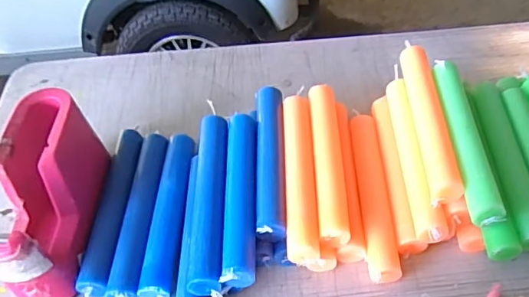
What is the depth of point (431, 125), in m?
0.48
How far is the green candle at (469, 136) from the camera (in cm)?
47.5
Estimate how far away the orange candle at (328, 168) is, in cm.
49.4
